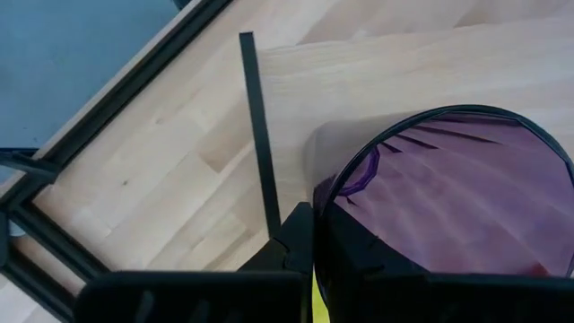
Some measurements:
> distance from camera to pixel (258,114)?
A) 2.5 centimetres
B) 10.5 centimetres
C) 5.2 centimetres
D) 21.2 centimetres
D
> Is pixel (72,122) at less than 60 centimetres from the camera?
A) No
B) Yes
B
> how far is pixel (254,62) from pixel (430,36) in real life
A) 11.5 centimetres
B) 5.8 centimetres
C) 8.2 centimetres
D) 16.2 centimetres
D
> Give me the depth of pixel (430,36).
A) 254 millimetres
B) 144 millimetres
A
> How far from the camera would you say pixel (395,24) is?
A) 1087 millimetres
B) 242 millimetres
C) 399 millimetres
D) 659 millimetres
C
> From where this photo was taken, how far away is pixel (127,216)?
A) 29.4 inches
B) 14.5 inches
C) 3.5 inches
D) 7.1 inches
B
